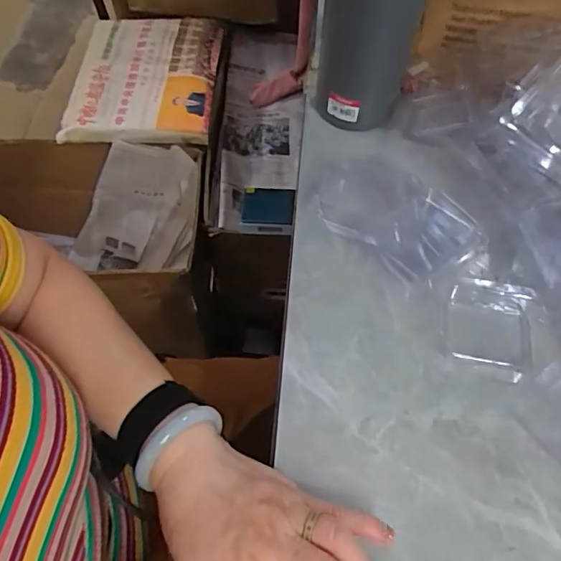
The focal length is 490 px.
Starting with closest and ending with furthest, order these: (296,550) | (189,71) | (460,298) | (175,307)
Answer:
(296,550) → (460,298) → (175,307) → (189,71)

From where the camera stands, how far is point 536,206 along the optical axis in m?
0.410

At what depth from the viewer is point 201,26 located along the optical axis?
3.476 ft

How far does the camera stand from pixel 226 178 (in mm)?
940

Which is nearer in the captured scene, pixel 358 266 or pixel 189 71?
pixel 358 266

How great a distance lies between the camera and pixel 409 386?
14.62 inches

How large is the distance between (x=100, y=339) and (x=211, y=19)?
928 millimetres

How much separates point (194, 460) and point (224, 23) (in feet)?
3.301

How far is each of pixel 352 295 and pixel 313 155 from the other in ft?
0.529

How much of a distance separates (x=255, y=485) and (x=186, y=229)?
0.879 meters

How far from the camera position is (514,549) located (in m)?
0.314

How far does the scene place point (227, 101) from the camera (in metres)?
1.057

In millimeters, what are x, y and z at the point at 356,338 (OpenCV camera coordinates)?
(60, 46, 389)

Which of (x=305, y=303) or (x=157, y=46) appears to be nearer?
(x=305, y=303)

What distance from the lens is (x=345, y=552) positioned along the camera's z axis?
27.6 cm

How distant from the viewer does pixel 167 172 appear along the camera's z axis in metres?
0.959

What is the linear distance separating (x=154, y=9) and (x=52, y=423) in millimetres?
1046

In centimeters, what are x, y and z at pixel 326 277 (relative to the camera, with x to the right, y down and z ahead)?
(3.9, -0.2, 41.5)

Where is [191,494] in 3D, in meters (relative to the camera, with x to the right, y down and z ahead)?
(-0.055, 0.131, 0.298)

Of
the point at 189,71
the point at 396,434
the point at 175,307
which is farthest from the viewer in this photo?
the point at 189,71

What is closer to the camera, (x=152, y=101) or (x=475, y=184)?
(x=475, y=184)

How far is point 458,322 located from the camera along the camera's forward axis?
395 millimetres

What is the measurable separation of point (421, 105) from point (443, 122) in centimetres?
3.2
